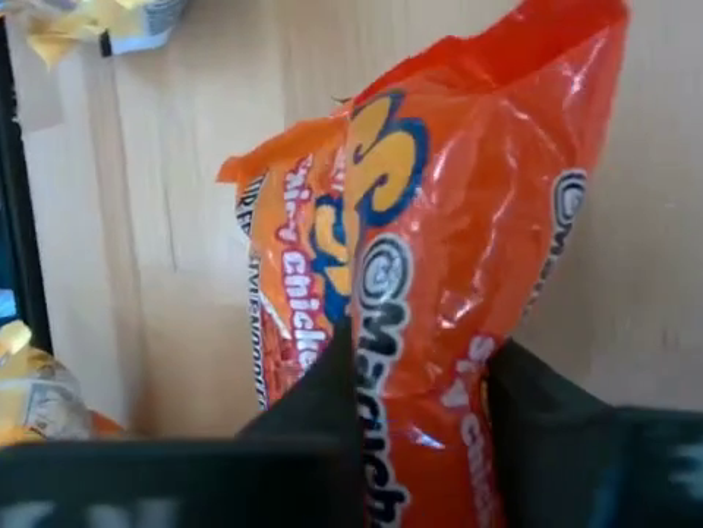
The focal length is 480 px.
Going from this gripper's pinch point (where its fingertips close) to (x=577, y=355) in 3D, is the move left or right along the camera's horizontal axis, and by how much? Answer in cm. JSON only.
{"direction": "right", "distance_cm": 4.7}

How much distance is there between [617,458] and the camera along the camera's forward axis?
0.136 feet

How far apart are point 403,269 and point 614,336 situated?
0.075m

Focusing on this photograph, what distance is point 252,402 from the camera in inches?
7.11

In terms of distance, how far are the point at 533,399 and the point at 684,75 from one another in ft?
0.275

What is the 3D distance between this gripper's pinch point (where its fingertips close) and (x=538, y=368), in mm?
37

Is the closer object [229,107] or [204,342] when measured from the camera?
[229,107]

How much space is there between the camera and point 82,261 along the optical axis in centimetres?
22.5

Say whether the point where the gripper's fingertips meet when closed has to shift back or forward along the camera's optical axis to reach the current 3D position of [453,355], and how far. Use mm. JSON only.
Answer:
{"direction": "back", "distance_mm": 39}

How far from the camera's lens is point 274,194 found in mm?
116

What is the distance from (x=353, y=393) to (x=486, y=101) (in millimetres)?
46

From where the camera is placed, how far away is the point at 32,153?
0.234 m

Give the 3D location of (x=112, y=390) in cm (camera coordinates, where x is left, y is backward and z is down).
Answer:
(11.4, -22.7, 6.0)

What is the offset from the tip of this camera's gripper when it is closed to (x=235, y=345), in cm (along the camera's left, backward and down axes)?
(5.4, -7.2, 1.2)

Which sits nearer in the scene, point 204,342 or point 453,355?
point 453,355

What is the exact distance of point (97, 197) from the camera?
0.213 meters

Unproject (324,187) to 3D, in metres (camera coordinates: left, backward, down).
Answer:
(0.006, -0.105, -0.017)

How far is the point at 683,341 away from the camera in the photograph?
0.109 meters

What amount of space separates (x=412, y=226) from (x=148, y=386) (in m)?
0.182

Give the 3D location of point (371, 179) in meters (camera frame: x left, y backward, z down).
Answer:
(-0.003, -0.076, -0.013)

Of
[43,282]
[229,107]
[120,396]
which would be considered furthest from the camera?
[43,282]

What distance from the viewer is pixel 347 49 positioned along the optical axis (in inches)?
5.59

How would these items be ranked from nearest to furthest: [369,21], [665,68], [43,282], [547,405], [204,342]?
[547,405]
[665,68]
[369,21]
[204,342]
[43,282]

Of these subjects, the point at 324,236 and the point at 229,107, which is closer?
the point at 324,236

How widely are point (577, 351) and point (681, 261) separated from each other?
31 millimetres

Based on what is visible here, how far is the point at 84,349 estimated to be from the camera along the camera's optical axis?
0.235 m

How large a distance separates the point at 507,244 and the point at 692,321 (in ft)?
0.223
